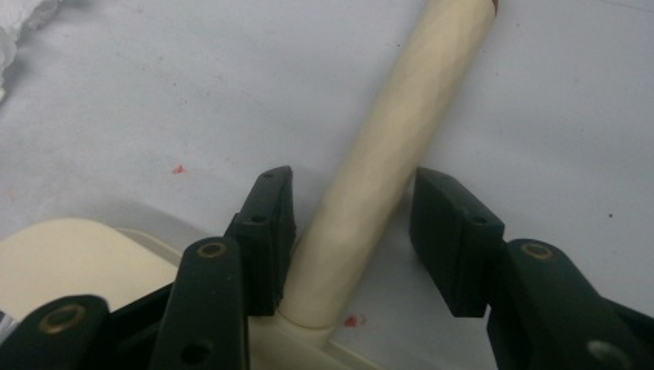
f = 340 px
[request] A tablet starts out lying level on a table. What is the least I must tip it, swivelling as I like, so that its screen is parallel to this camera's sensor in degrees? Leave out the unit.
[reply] 14
